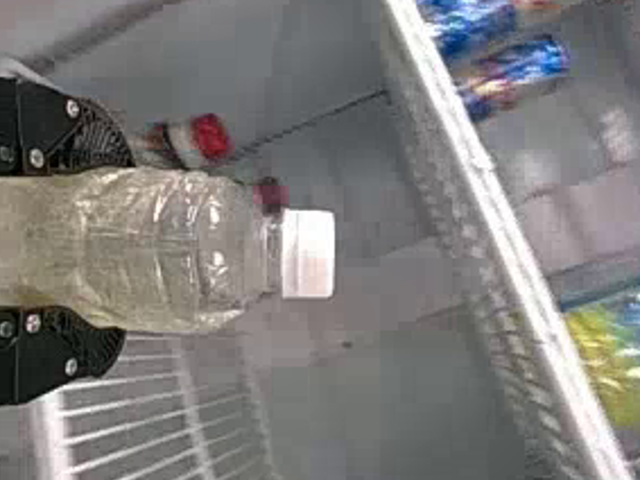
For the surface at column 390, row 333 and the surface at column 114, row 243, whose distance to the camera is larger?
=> surface at column 390, row 333
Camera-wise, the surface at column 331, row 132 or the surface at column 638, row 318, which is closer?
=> surface at column 638, row 318
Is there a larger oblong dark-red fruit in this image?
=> no
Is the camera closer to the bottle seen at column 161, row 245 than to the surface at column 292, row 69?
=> yes
